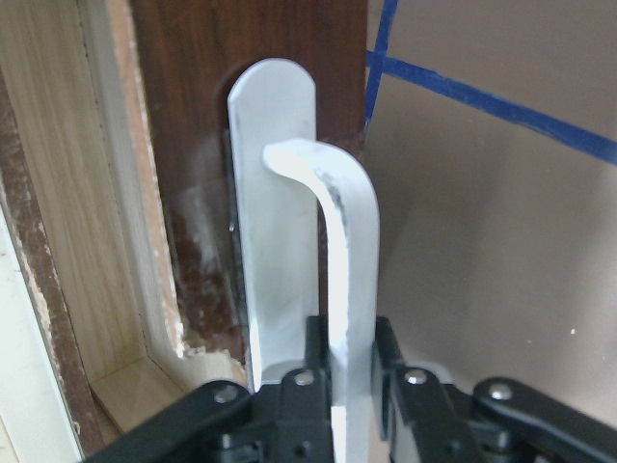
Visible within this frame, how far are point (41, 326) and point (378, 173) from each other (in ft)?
0.694

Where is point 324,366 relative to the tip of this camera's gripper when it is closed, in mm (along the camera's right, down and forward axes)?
(-9, 0, -31)

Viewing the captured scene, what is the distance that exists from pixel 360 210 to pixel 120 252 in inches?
12.19

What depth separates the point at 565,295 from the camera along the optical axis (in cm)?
23.7

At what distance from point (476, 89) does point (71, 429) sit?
0.283 metres

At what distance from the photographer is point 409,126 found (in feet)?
0.902

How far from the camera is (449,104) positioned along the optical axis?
0.251 m

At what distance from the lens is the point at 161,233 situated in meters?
0.115

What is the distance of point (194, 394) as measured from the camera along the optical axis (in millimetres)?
105

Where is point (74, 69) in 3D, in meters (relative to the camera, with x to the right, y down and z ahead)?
(-0.164, -0.109, 0.307)

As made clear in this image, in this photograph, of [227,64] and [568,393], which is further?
[568,393]

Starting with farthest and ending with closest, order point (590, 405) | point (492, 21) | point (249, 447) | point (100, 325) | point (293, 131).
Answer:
point (100, 325), point (590, 405), point (492, 21), point (293, 131), point (249, 447)

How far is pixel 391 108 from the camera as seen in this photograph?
0.280m

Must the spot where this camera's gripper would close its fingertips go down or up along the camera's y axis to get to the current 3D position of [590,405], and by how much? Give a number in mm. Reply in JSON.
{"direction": "down", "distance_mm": 57}

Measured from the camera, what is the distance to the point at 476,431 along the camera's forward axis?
8.3cm

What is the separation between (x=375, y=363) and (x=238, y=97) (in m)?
0.084

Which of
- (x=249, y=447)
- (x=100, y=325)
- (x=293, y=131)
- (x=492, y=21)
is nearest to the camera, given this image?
(x=249, y=447)

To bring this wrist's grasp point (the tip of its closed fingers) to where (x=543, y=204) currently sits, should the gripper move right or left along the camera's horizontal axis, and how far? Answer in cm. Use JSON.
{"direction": "right", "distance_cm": 10.5}

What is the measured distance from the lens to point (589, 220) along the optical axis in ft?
0.712

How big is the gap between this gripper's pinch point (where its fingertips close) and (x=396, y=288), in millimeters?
171

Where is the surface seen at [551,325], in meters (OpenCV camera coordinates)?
(0.129, 0.052, 0.247)

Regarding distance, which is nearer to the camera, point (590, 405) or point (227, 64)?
point (227, 64)

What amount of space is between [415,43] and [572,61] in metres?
0.084

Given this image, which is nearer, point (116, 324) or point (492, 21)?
point (492, 21)

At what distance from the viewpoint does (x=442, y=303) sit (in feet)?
0.974

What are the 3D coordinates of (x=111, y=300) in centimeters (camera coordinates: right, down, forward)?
(-17.2, 5.9, 37.8)

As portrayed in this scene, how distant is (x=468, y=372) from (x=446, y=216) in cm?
10.8
